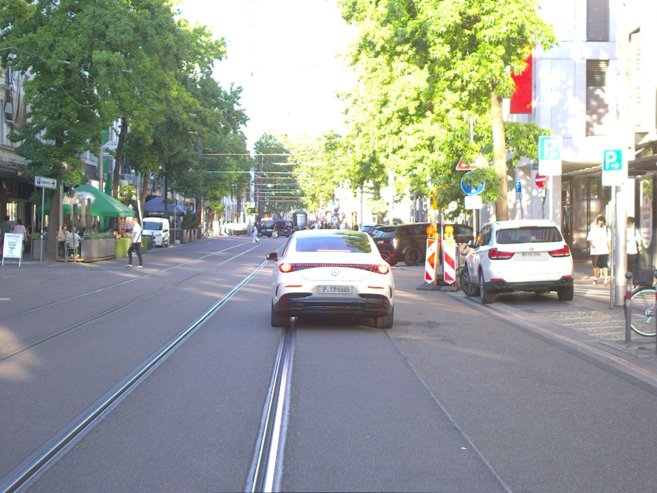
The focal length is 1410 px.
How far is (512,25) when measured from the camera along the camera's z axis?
34168 millimetres

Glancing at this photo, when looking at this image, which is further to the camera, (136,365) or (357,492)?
(136,365)

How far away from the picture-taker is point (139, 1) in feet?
170

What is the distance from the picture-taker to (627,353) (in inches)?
680

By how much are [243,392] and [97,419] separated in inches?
84.7

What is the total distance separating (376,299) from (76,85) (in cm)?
3791

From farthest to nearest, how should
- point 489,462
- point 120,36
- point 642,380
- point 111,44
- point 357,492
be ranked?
point 111,44 → point 120,36 → point 642,380 → point 489,462 → point 357,492

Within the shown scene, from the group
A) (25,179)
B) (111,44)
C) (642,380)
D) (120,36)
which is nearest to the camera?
(642,380)

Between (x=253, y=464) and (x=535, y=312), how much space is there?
17.8 m

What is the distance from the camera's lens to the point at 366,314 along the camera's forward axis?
19.9m

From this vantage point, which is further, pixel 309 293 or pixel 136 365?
pixel 309 293

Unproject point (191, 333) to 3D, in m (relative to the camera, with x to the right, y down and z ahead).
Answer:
(-1.91, 1.20, 19.62)

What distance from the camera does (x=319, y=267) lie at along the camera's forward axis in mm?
19898

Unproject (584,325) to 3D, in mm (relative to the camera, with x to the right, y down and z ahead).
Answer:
(4078, 1248, 22421)

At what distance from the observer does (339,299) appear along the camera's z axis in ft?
65.1

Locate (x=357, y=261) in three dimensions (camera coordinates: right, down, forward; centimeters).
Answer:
(40, 21, 1993)

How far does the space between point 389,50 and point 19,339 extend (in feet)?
130

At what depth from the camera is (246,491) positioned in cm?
814

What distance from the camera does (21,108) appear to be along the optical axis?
6664 cm

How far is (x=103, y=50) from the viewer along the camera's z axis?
2127 inches

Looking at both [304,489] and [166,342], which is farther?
[166,342]

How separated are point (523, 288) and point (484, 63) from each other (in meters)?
8.05

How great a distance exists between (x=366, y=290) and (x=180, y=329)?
9.05 ft
